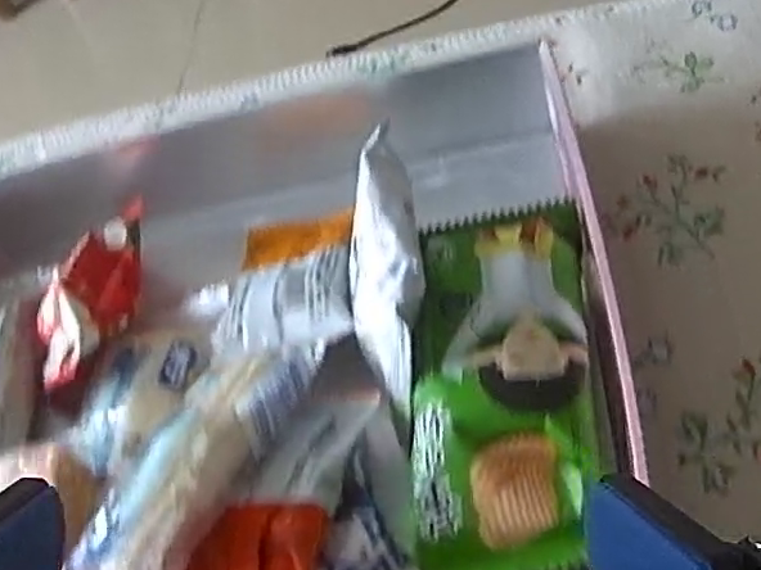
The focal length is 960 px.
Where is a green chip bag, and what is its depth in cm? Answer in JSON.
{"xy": [507, 460], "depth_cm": 22.1}
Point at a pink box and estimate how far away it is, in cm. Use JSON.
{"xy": [478, 130], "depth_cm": 32.6}
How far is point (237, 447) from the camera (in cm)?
24.5
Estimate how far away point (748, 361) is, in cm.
25.1
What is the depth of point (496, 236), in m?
0.256
